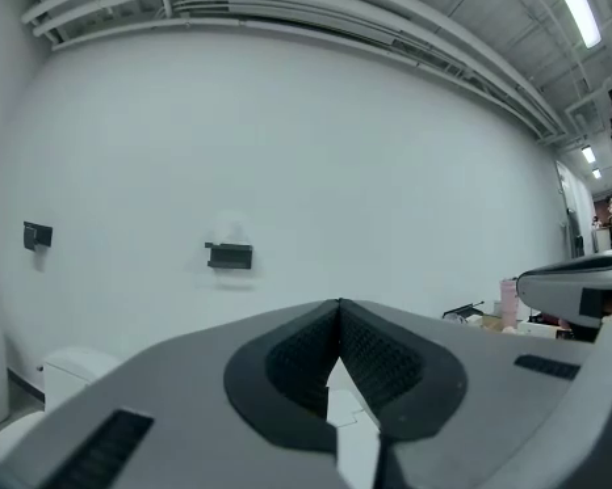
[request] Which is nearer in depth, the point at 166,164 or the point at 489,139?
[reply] The point at 166,164
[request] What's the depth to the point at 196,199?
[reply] Around 819 mm
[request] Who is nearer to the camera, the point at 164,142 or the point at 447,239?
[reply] The point at 164,142
